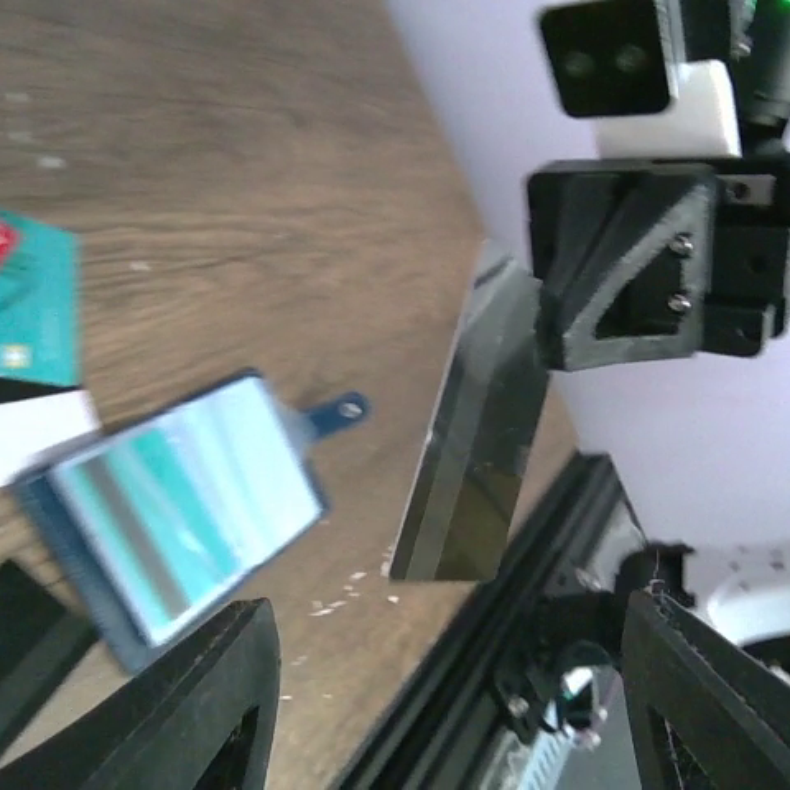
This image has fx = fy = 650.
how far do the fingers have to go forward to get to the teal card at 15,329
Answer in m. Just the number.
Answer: 0.211
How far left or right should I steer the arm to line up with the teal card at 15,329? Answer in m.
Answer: left by 0.202
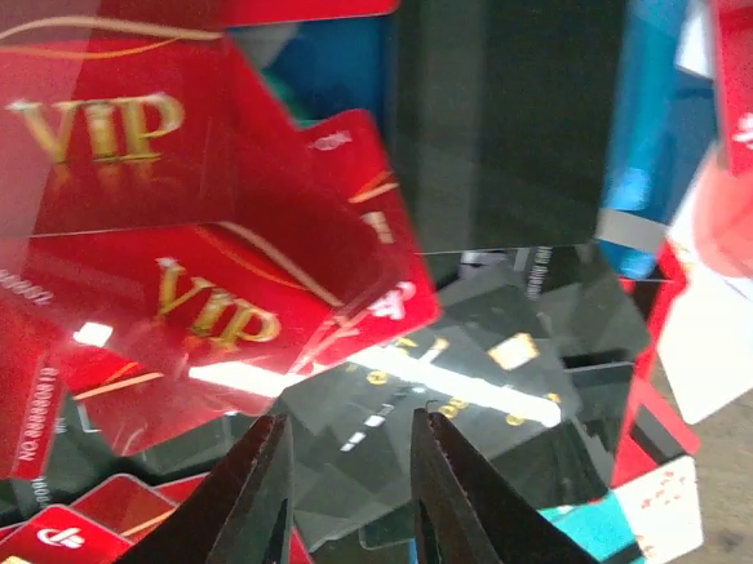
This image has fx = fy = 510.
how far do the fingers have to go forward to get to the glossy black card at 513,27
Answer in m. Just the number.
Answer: 0.046
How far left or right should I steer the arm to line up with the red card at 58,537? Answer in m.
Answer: left by 0.076
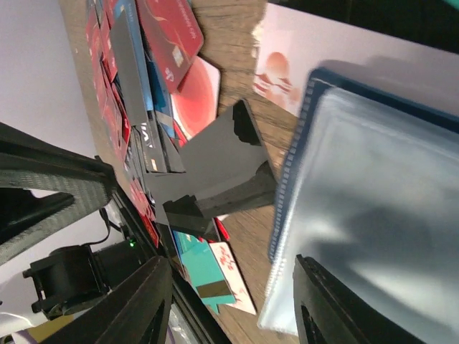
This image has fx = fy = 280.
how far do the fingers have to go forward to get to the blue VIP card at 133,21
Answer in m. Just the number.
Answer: 0.159
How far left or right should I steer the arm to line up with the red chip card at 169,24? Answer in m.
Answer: left by 0.038
